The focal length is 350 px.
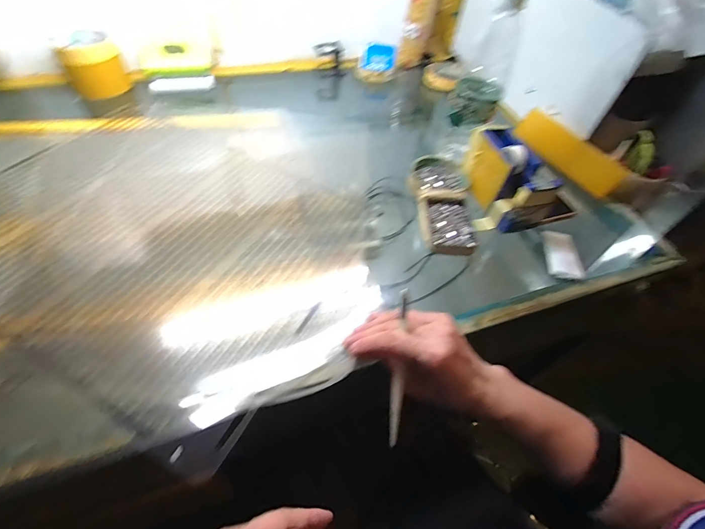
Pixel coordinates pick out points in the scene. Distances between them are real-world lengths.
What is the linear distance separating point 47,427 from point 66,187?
0.298 meters

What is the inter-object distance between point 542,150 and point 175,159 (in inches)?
23.77

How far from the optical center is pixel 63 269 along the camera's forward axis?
373 mm

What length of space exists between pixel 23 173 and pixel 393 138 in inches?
28.82

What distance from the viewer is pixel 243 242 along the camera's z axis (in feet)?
1.363

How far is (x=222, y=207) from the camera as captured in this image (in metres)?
0.450

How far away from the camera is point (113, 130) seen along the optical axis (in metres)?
0.523

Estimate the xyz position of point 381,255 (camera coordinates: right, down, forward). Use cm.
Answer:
(5.3, -1.7, 64.0)

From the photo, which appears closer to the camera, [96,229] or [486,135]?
[96,229]

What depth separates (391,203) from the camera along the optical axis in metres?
0.721

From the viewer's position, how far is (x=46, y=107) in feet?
1.966

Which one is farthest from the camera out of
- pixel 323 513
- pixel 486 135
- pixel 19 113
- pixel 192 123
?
pixel 19 113

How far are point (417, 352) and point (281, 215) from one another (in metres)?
0.251

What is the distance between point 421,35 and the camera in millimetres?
762

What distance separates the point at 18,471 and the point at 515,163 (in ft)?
1.798

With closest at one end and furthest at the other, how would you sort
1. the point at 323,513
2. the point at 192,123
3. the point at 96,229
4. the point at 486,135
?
the point at 323,513 < the point at 96,229 < the point at 486,135 < the point at 192,123

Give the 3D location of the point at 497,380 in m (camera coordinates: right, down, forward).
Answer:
(0.130, 0.103, 0.317)

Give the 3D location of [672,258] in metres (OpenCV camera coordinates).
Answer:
(0.424, -0.008, 0.465)

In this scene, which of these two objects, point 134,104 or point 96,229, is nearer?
point 96,229

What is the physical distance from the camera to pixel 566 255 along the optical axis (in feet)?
1.433

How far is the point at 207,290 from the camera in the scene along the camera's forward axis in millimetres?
369

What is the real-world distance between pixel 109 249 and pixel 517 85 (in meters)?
0.701

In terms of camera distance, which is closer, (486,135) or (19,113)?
(486,135)
